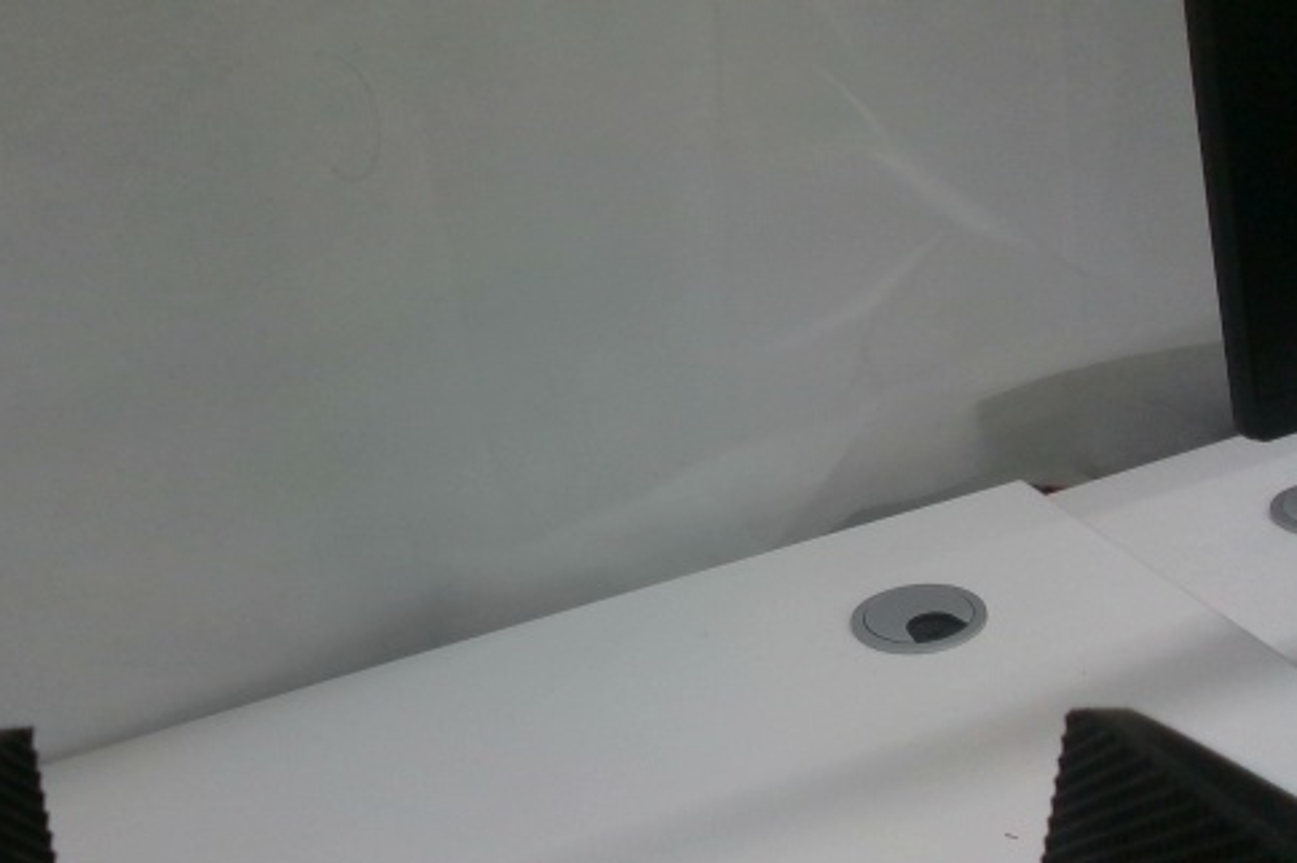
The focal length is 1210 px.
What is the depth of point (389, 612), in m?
0.622
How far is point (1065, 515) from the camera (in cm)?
57.0
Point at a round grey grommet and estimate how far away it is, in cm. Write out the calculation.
Location: (920, 617)
Endpoints: (853, 619), (984, 619)
Size in pixels = 984 - 853 = 131 px
True size ≈ 5.3 cm
Distance from the camera = focal length · true size / size in pixels = 1210 · 5.3 / 131 = 49.0 cm
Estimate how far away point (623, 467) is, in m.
0.621
